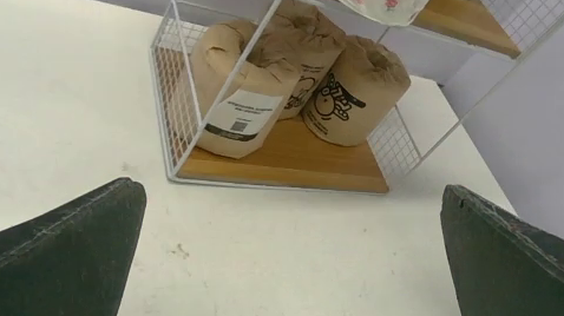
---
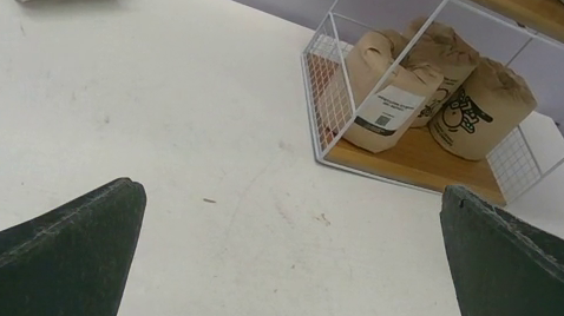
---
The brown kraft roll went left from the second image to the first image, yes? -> Yes.
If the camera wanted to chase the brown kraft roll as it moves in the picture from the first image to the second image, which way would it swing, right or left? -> Right.
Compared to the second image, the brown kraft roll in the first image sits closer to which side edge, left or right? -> Left.
